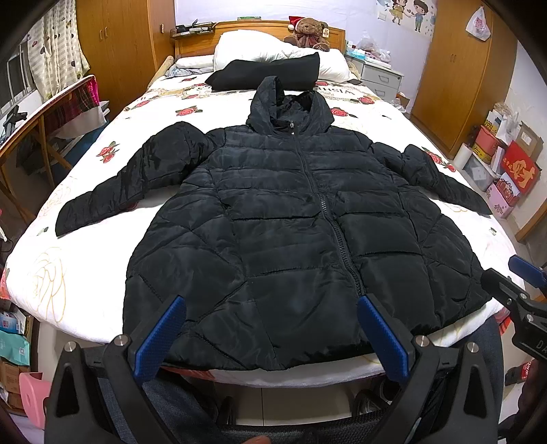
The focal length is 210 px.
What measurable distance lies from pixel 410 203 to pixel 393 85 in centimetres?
165.0

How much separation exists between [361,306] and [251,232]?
0.182 m

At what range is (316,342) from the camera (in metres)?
0.160

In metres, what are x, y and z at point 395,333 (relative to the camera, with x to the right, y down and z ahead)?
(0.052, 0.041, 0.069)

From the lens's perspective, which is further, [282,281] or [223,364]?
[282,281]

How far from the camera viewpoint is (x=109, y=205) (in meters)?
0.332

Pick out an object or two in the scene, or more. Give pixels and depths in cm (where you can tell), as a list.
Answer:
- folded black garment (270, 73)
- wooden desk (38, 112)
- teddy bear (308, 32)
- nightstand (380, 80): 116.0 cm
- black hooded puffer jacket (294, 218): 28.2 cm
- bed (62, 283)

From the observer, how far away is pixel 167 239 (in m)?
0.229

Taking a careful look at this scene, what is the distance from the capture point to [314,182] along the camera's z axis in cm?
35.7

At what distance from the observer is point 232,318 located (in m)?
0.178

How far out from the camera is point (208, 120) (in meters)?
0.602

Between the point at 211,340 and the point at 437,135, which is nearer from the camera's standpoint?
the point at 211,340

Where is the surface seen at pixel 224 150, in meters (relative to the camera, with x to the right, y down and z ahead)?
(-0.095, -0.175, 0.402)

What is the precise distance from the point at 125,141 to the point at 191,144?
0.419 metres

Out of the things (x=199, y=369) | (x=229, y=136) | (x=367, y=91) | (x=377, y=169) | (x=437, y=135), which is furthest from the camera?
(x=437, y=135)

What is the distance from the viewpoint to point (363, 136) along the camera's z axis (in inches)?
19.07

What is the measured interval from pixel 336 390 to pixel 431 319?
0.511 meters

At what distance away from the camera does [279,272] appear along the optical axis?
0.729 ft
